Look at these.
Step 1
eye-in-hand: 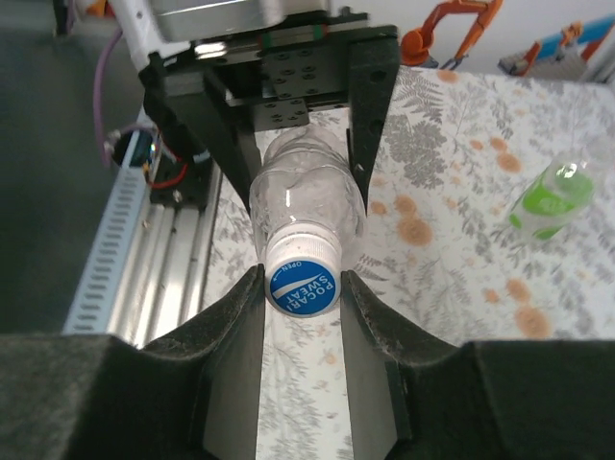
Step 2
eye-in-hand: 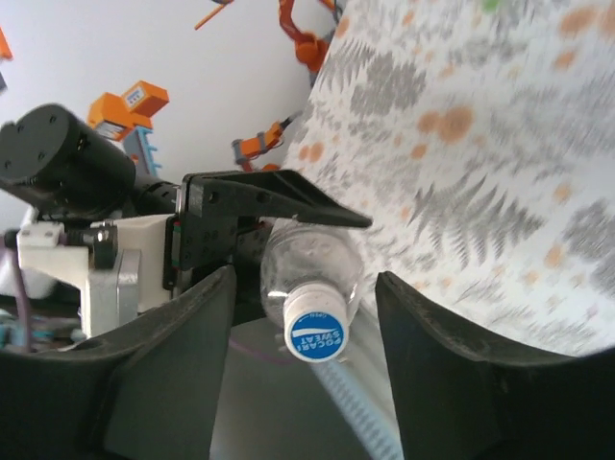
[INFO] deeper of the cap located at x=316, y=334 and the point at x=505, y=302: point at x=505, y=302
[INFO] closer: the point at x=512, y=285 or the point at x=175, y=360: point at x=175, y=360
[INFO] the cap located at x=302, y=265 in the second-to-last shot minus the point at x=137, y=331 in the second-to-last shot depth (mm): -252
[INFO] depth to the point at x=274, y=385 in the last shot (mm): 641
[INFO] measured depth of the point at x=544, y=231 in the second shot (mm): 343
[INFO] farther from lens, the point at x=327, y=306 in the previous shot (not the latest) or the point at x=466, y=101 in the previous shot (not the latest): point at x=466, y=101 in the previous shot (not the latest)
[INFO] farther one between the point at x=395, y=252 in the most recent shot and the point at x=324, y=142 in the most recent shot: point at x=324, y=142 in the most recent shot
